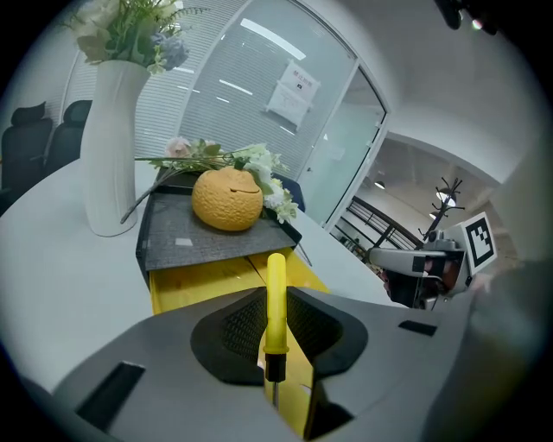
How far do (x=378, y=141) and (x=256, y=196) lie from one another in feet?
7.37

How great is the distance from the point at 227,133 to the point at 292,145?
559 mm

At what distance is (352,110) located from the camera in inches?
49.04

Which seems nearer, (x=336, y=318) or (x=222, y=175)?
(x=336, y=318)

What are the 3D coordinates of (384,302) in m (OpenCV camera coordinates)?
(0.292, 0.216, 0.258)

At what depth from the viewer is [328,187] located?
1.85m

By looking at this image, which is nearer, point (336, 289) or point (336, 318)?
point (336, 318)

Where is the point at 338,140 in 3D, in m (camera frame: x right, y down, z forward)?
(0.845, -1.116, 1.490)

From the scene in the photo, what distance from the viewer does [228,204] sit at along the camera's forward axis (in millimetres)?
138

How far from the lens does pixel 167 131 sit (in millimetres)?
596

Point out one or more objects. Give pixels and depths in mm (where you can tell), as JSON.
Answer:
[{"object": "yellow-handled screwdriver", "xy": [275, 297], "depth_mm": 104}, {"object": "white vase", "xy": [111, 146]}]

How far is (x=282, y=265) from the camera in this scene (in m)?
0.12

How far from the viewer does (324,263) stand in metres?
0.31

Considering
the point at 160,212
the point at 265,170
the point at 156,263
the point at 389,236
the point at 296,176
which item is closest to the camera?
the point at 156,263

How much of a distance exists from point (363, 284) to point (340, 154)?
6.295 feet

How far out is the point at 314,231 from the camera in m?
0.46

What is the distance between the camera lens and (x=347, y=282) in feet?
0.92

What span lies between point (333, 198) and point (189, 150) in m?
1.95
